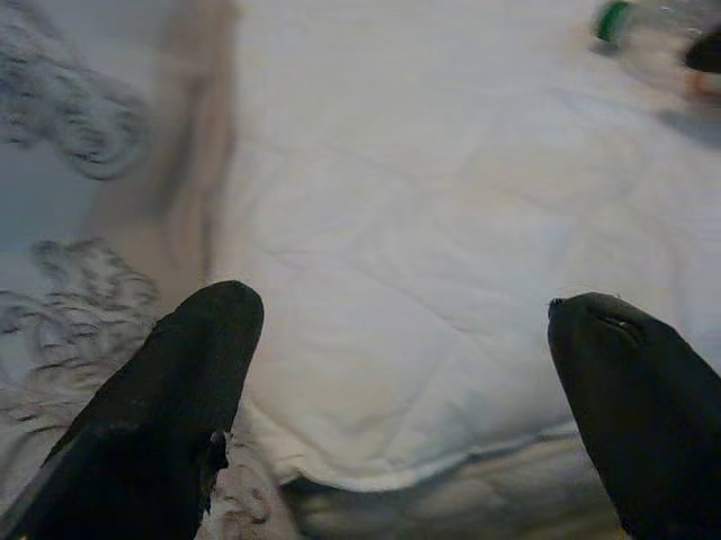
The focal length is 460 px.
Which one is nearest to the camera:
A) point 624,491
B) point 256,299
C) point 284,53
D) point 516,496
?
point 624,491

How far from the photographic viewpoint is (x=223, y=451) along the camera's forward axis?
0.245ft

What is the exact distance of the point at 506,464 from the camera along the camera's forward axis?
28.6 cm

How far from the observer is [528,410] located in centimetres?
25.9

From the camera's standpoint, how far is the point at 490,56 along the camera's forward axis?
0.391 metres

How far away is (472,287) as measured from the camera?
0.276m

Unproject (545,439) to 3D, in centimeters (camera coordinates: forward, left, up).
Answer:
(27.6, -11.0, -10.3)

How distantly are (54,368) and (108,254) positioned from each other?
3.31 inches

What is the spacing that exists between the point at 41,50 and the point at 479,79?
30.7cm

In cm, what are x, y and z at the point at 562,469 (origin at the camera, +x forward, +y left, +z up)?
(29.9, -13.1, -13.2)

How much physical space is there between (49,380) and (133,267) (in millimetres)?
100

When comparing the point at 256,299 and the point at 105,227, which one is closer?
the point at 256,299

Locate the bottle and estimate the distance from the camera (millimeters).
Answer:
(659,23), 339 millimeters

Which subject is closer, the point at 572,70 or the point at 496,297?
the point at 496,297

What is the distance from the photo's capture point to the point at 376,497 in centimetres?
29.4

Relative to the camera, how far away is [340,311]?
0.286m

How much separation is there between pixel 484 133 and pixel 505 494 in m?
0.258

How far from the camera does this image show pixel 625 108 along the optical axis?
0.323 metres
